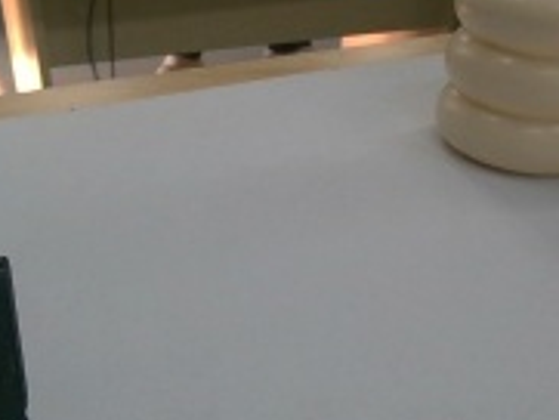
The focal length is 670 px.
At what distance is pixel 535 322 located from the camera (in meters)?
0.263

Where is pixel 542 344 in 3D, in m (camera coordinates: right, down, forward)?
(0.100, 0.051, 0.252)

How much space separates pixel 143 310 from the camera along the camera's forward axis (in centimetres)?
26.1

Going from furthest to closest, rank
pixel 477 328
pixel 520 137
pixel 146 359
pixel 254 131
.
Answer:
pixel 254 131 → pixel 520 137 → pixel 477 328 → pixel 146 359

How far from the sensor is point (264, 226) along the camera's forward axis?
0.318 metres

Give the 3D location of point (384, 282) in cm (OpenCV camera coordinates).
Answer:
(4.5, 3.1, 28.3)

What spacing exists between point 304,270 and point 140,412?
0.330 feet

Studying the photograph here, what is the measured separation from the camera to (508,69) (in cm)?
35.2

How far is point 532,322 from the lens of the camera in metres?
0.263

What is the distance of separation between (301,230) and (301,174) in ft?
0.191

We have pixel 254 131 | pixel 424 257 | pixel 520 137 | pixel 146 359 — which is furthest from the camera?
pixel 254 131

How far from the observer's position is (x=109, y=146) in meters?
0.390

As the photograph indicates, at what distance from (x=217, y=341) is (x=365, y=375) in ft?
0.184

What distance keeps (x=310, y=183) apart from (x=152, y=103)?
0.145 metres

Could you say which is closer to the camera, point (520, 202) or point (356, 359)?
point (356, 359)

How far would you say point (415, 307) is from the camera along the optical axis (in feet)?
0.880

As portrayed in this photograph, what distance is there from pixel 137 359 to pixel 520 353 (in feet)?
0.464

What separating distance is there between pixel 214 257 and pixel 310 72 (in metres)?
0.257

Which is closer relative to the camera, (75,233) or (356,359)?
(356,359)

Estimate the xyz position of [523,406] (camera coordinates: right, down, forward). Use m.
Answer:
(0.083, 0.067, 0.223)

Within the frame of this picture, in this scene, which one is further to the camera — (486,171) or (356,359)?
(486,171)

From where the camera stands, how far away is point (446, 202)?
346 millimetres

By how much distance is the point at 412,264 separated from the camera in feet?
0.972
